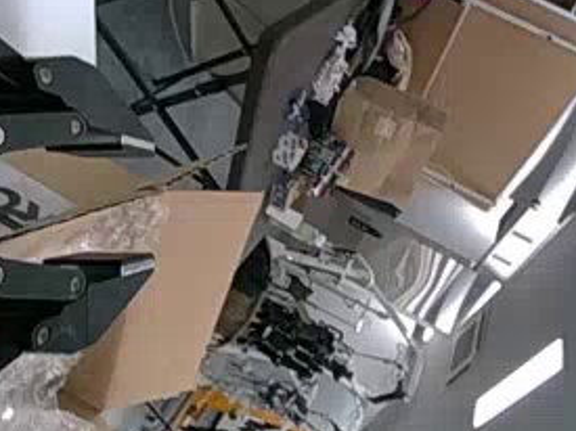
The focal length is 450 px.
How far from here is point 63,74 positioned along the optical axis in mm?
129

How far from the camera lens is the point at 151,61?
1752 millimetres

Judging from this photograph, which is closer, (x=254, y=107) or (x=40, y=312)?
(x=40, y=312)

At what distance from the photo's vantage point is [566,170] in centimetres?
358.4

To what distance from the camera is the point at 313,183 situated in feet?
4.178

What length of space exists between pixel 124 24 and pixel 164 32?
0.207m

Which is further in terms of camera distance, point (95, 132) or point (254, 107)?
point (254, 107)

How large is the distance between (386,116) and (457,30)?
1710mm

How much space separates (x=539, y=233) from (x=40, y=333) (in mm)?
4463

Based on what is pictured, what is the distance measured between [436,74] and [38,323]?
3045mm

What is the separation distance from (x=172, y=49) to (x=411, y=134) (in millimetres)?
1042

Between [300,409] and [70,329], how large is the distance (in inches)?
144.73

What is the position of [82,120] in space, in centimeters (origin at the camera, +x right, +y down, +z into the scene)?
(-5.7, -2.7, 13.4)

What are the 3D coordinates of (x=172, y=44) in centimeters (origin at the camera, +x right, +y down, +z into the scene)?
(-44.6, -67.2, 181.7)

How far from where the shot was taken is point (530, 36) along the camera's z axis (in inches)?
98.10

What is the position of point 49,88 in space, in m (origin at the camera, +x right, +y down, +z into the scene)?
(-0.063, -0.034, 0.126)

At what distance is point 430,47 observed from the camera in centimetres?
272.6

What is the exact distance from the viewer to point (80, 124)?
133mm

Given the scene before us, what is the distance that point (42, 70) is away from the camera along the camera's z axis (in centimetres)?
12.4

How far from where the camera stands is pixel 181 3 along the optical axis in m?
1.724

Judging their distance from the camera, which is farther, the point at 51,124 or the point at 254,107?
the point at 254,107
